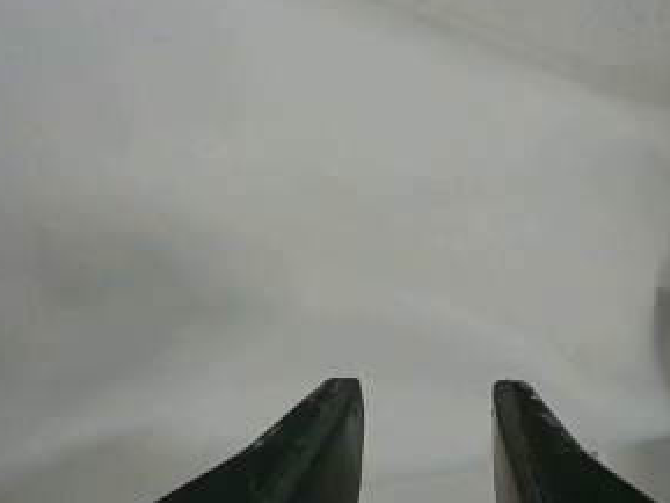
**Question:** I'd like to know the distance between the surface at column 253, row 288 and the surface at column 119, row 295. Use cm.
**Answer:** 3.0

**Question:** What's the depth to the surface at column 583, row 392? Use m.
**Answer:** 0.276

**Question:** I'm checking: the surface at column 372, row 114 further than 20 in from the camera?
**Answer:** nope

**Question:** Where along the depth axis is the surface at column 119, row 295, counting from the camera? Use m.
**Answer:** 0.173

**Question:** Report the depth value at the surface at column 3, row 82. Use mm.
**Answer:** 161

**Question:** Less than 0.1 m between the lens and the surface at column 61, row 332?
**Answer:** nope

